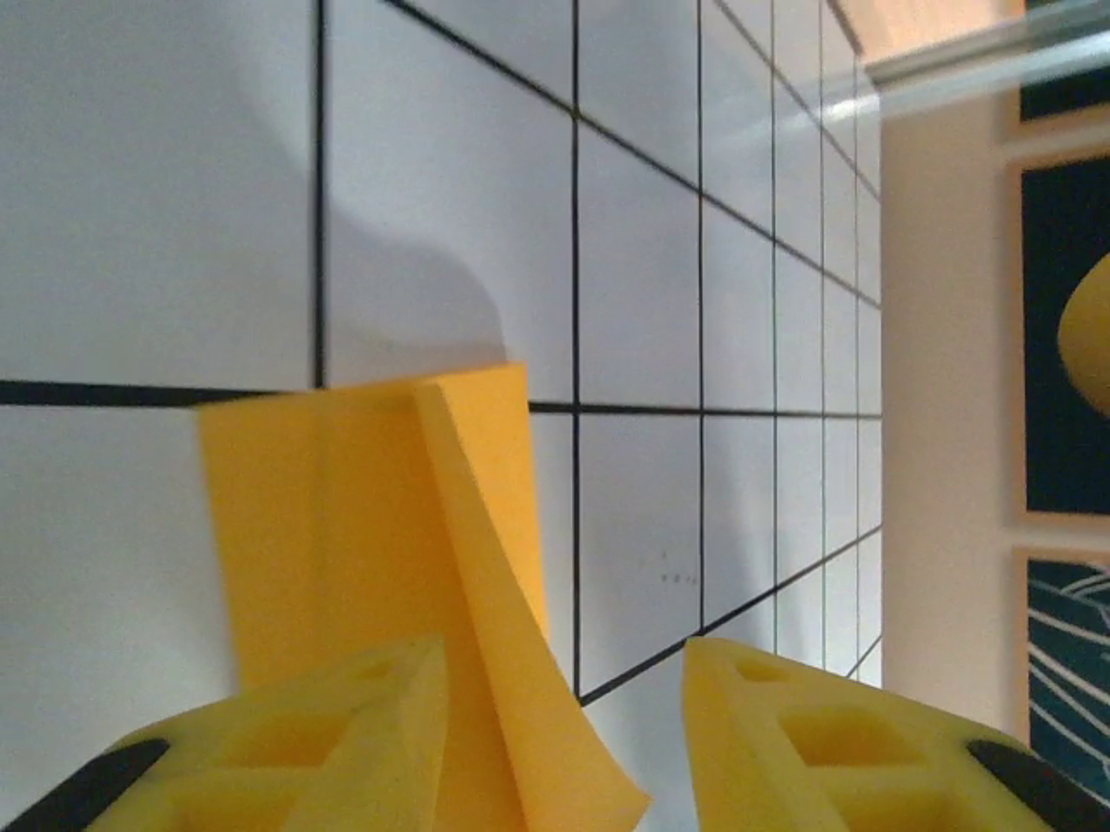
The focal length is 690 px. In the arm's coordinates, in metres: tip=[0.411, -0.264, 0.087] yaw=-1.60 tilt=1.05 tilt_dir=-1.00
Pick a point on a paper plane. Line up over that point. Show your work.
Paper plane: pixel (347, 520)
Spot straight below the gripper: (249, 600)
Error right in the image ≈ 0.023 m
Error up in the image ≈ 0.015 m
Image right, in the arm's axes = (cos(yaw), sin(yaw)) = (cos(-1.60), sin(-1.60)) = (-0.029, -1.000)
Image up, in the arm's axes = (-sin(yaw), cos(yaw)) = (1.000, -0.029)
Move = error right × image right + error up × image up = 0.023 × (-0.029, -1.000) + 0.015 × (1.000, -0.029) = (0.014, -0.023) m
New position = tip + move = (0.411, -0.264) + (0.014, -0.023) = (0.425, -0.287) m
Length of the move = √(0.014² + (-0.023)²) = 0.027 m
Lined up already (within 0.02 m)? 0.027 ≥ 0.02, so no
